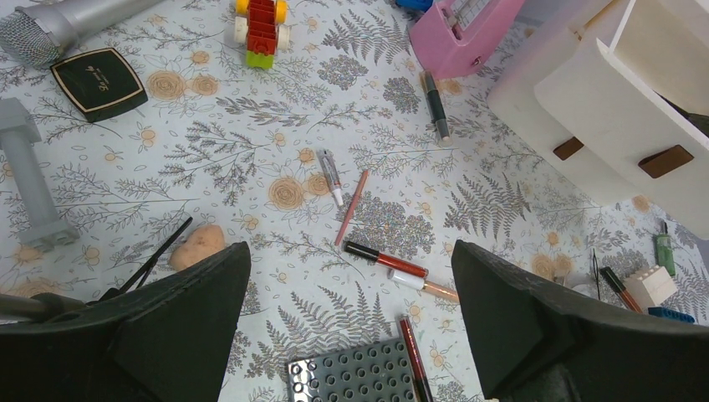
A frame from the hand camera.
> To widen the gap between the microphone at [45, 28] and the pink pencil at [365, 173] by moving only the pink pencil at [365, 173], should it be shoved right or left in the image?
Right.
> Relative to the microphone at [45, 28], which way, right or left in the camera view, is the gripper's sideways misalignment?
Right.
